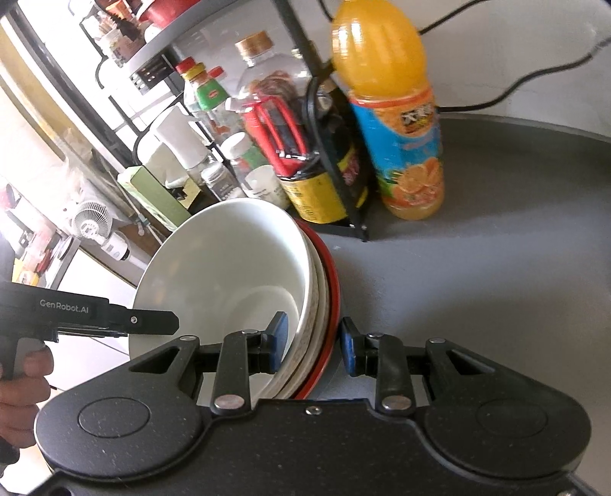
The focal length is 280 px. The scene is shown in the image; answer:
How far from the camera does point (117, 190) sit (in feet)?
3.796

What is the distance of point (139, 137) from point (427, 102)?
1.593 ft

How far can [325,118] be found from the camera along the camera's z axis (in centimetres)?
27.0

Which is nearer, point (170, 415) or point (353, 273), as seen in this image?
point (170, 415)

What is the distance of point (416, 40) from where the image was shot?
0.177 metres

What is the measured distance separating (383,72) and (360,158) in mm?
141

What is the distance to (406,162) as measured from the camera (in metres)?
0.266

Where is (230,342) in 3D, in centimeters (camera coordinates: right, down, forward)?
(-2.7, 2.9, 8.6)

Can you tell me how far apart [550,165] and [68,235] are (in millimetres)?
1624

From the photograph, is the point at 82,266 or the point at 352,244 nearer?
the point at 352,244

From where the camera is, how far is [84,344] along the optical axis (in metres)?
1.031

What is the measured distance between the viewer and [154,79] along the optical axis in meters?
0.424

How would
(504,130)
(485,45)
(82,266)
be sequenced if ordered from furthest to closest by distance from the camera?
(82,266) > (504,130) > (485,45)

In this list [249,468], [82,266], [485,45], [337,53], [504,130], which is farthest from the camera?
[82,266]

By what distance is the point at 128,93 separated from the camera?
0.633m

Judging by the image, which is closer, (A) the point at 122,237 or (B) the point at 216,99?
(B) the point at 216,99

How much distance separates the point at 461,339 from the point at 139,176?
0.525 m

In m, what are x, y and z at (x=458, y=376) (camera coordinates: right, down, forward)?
(0.038, 0.033, 0.063)

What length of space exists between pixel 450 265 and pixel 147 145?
558 millimetres

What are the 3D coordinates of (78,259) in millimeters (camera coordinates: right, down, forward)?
(-1081, 36, 976)

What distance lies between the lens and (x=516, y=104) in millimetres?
291

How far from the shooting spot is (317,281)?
0.135 m

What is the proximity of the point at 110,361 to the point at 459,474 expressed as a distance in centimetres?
166.5
